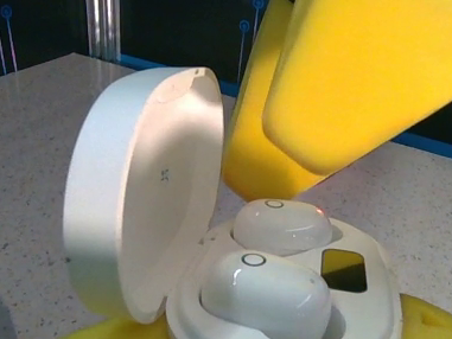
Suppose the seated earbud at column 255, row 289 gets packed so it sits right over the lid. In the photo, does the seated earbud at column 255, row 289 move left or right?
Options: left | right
left
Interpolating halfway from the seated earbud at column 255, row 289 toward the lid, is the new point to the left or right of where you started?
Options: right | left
left
